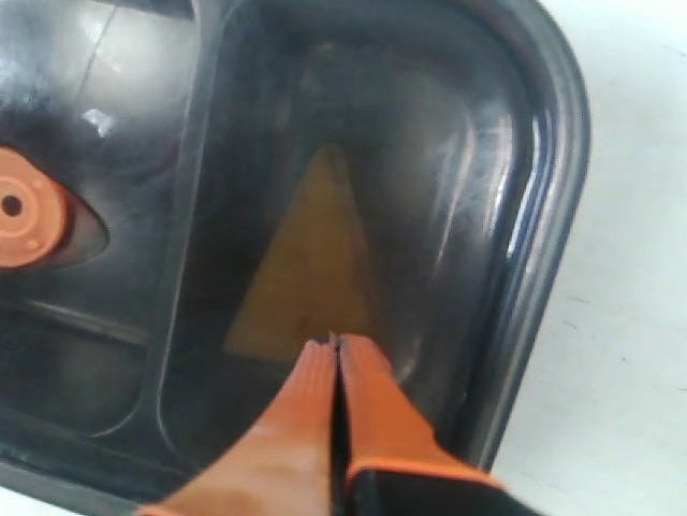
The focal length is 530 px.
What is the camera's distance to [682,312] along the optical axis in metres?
0.17

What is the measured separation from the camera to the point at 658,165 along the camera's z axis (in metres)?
0.16

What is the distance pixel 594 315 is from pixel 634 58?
0.08 metres

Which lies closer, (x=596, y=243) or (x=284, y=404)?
(x=284, y=404)

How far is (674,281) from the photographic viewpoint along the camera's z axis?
16.6cm

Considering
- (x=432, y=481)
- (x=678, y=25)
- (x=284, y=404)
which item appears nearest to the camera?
(x=432, y=481)

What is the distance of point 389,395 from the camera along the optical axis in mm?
90

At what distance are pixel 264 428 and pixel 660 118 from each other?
146 millimetres

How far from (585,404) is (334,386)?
0.12m

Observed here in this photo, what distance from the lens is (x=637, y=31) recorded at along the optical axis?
154 mm

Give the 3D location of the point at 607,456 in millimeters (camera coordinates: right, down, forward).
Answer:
(90, 75, 182)

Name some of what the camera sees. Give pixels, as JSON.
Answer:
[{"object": "cheese", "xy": [306, 270]}]

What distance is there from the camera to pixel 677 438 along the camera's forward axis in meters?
0.18

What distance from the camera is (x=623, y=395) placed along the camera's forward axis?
6.95 inches

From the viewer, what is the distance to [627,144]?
0.526ft

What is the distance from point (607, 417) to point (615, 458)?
1.6 centimetres

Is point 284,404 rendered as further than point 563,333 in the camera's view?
No

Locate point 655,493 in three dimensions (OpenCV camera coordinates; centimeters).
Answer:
(10.7, 8.8, 18.2)
